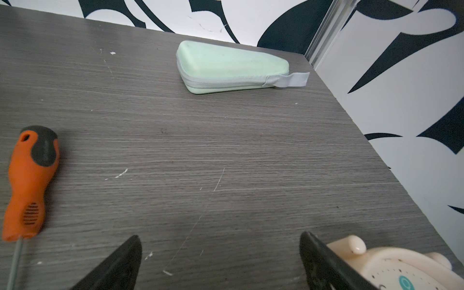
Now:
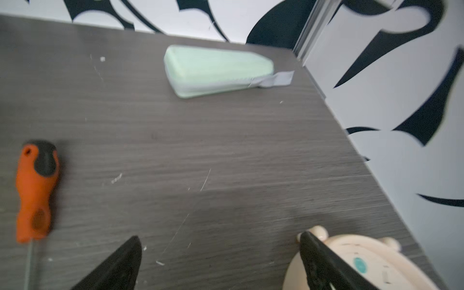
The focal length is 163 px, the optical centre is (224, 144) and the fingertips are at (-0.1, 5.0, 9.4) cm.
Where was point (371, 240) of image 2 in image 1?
[418, 255]
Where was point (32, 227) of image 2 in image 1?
[22, 224]
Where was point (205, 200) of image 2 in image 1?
[219, 201]
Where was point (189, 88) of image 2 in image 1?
[202, 83]
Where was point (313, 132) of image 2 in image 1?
[332, 134]
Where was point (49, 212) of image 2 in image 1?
[43, 207]
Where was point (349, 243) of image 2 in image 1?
[391, 258]
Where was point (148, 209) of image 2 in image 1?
[156, 209]
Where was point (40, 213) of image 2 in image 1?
[33, 208]
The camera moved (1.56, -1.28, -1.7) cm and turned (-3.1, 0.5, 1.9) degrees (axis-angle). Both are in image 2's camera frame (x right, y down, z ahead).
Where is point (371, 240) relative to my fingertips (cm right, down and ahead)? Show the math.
Same point in image 1: (418, 255)
Lens distortion: small
Corrected for the turn = (418, 255) rotated by (3.1, -0.5, -1.9) degrees = (412, 235)
Parallax in x = 412 - 371 = 41 px
Pixels from centre = 412 - 224 = 188 px
Depth = (focal length * move right - pixels from centre * move ahead) / parallax = (163 * 1.56 - 188 * (-1.7)) / 41 = (254.28 - (-319.6)) / 41 = 573.88 / 41 = 14.0 cm
Right of the camera ~ 12.8 cm
Down from the camera ~ 7.7 cm
From the fingertips = (right, down, depth) - fingertips = (12.8, 7.7, 14.0) - (-0.1, 5.0, 9.4) = (12.9, 2.7, 4.6) cm
Between the fingers? no
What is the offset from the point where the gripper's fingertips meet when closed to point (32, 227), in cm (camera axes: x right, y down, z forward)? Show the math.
Same point in image 1: (22, 224)
Lens distortion: small
Corrected for the turn = (22, 224) rotated by (3.1, -0.5, -1.9) degrees = (26, 221)
Parallax in x = 26 - 32 = -6 px, too small to triangulate
Depth ~ 12.5 cm
Right of the camera ~ -14.8 cm
Down from the camera ~ 6.0 cm
From the fingertips = (right, down, depth) - fingertips = (-14.8, 6.0, 12.5) - (-0.1, 5.0, 9.4) = (-14.7, 1.0, 3.1) cm
Between the fingers? no
